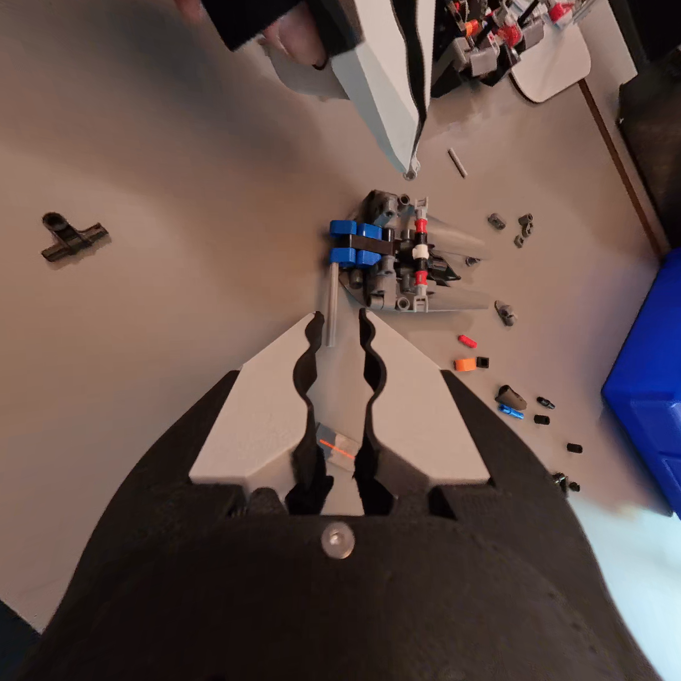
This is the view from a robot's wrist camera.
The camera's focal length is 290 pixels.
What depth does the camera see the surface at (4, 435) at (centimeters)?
10.6 centimeters or so.

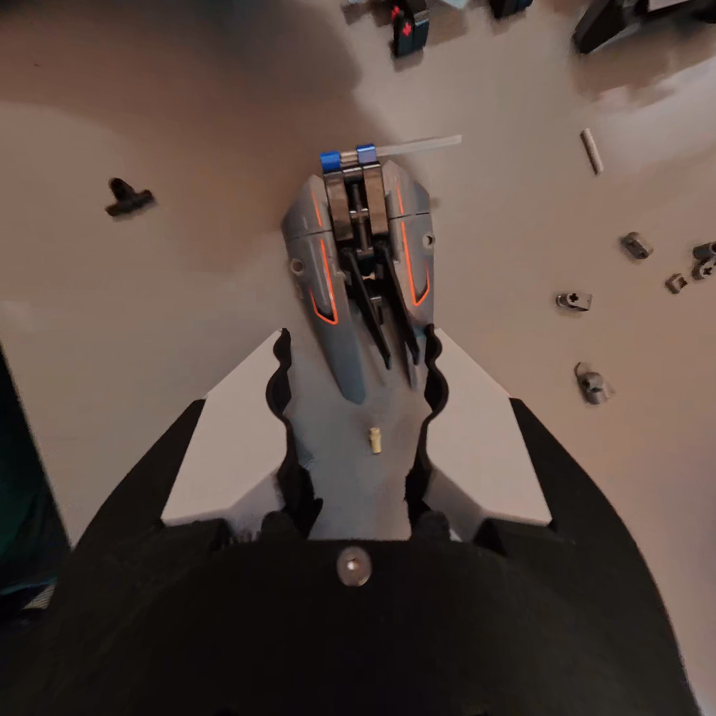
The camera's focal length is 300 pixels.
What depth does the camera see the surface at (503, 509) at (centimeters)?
6.2 centimeters or so.

